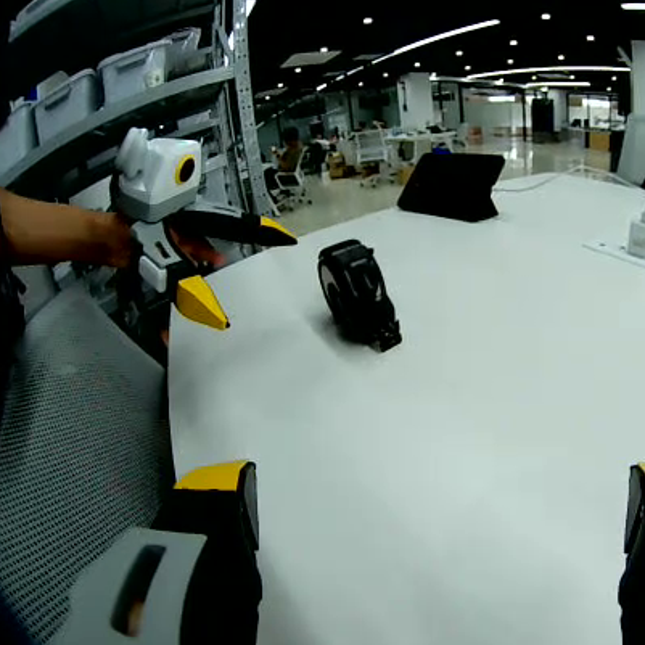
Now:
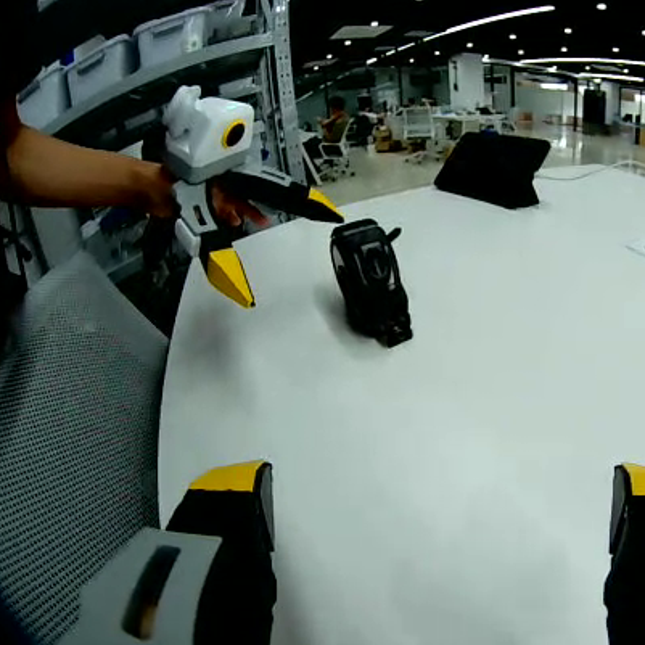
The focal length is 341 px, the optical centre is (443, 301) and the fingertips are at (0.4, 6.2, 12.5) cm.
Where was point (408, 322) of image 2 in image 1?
[397, 328]
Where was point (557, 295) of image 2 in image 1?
[525, 293]
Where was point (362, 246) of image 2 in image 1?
[351, 264]
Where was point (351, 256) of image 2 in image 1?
[341, 273]
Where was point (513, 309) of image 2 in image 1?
[488, 310]
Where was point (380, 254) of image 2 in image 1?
[368, 269]
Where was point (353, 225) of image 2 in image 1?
[339, 246]
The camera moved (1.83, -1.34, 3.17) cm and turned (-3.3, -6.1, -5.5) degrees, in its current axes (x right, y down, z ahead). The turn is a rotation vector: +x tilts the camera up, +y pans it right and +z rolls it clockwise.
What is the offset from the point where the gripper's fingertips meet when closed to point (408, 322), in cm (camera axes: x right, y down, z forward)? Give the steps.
Match in image 1: (397, 328)
Lens distortion: small
Without the rotation = (397, 328) rotated by (3.3, 6.1, 5.5) degrees = (432, 305)
Parallax in x = 432 - 408 = 24 px
Pixels from centre = 432 - 443 = -11 px
Depth = (focal length * move right - pixels from centre * move ahead) / parallax = (341 * 1.83 - (-11) * 3.17) / 24 = (624.03 - (-34.87)) / 24 = 658.9 / 24 = 27.5 cm
Right of the camera = (x - centre x) * depth / focal length = (408 - 443) * 27.5 / 341 = -2.8 cm
Down from the camera = (y - centre y) * depth / focal length = (322 - 301) * 27.5 / 341 = 1.7 cm
Offset = (right, down, depth) - fingertips = (-2.8, 1.7, 27.5) - (0.4, 6.2, 12.5) = (-3.2, -4.5, 15.0) cm
Would the fingertips close on that exact spot? no
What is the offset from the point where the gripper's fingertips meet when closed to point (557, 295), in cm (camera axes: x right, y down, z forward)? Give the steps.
Match in image 1: (525, 293)
Lens distortion: small
Without the rotation = (525, 293) rotated by (3.3, 6.1, 5.5) degrees = (566, 283)
Parallax in y = 283 - 295 = -12 px
Pixels from centre = 283 - 301 = -18 px
Depth = (focal length * move down - pixels from centre * move ahead) / parallax = (341 * (-1.34) - (-18) * 3.17) / (-12) = (-456.94 - (-57.06)) / (-12) = -399.88 / (-12) = 33.3 cm
Right of the camera: about 11.5 cm
Down from the camera: about -0.6 cm
Offset = (right, down, depth) - fingertips = (11.5, -0.6, 33.3) - (0.4, 6.2, 12.5) = (11.1, -6.8, 20.8) cm
Would the fingertips close on that exact spot? no
